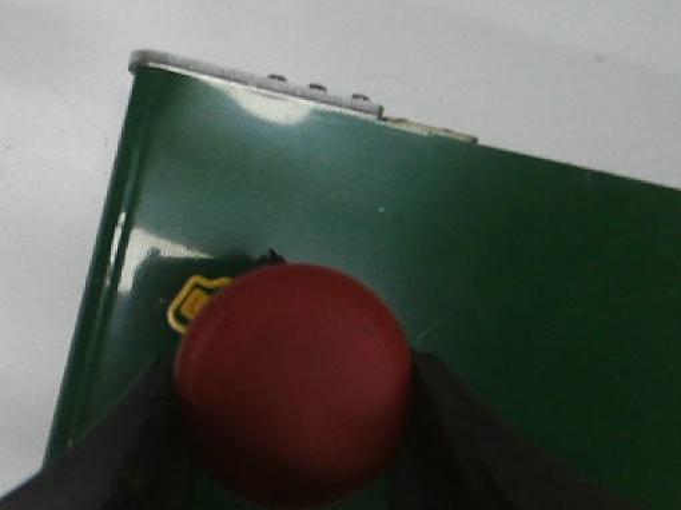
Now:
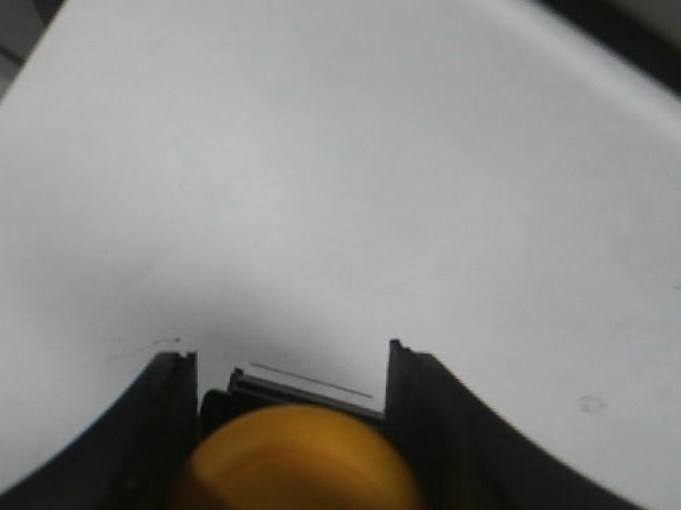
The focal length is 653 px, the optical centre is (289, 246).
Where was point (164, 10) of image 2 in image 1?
out of view
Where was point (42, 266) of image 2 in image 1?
out of view
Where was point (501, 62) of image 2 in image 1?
out of view
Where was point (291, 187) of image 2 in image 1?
out of view
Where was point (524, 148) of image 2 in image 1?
out of view
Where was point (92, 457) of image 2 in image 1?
on the gripper
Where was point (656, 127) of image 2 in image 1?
out of view
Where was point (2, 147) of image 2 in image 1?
out of view
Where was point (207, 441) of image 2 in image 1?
on the gripper
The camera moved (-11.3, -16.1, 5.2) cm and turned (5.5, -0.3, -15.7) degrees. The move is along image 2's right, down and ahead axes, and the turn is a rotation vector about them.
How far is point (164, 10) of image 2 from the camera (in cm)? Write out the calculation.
Same point in image 1: out of view, so can't triangulate
Depth ~ 23.1 cm
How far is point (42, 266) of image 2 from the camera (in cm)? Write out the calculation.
Same point in image 1: out of view, so can't triangulate
Depth ~ 21.7 cm
